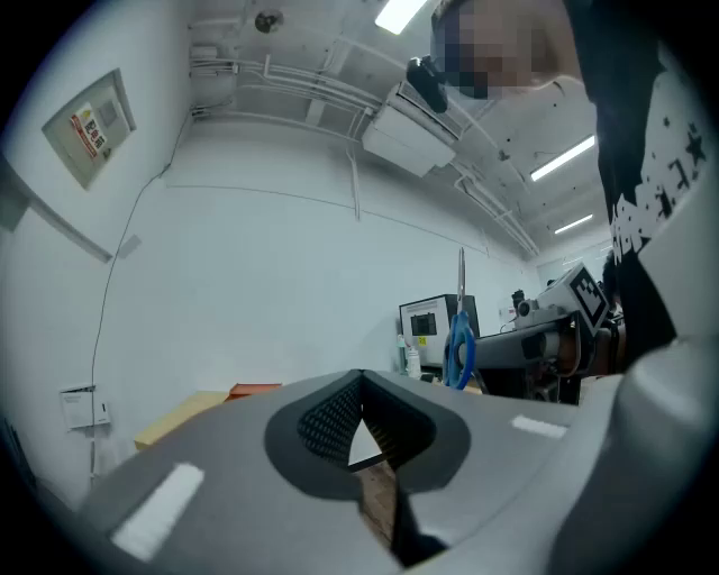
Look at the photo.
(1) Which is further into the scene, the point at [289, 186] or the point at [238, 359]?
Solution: the point at [289, 186]
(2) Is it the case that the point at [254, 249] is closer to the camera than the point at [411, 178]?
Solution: yes
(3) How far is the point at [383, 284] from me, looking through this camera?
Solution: 4.4 feet
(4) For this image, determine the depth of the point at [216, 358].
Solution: 2.4 feet
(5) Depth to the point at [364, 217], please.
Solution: 4.8 feet
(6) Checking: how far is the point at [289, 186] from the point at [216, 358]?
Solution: 4.3 feet
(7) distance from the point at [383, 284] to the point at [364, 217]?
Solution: 2.1 feet
